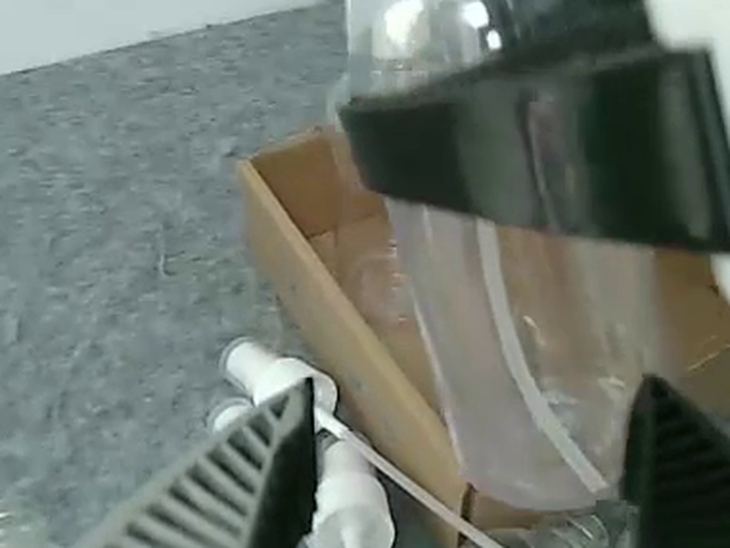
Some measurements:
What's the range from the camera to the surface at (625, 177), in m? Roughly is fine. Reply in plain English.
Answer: Relative to the camera, the surface at (625, 177) sits at a depth of 0.08 metres.
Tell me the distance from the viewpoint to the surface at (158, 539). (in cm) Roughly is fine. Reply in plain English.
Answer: From the lens, the surface at (158, 539) is about 9 centimetres away.
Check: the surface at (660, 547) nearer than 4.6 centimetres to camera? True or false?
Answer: false
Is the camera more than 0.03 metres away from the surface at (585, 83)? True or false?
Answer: true
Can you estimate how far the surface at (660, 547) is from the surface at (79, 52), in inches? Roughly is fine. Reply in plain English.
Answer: The distance separating the surface at (79, 52) and the surface at (660, 547) is roughly 22 inches.
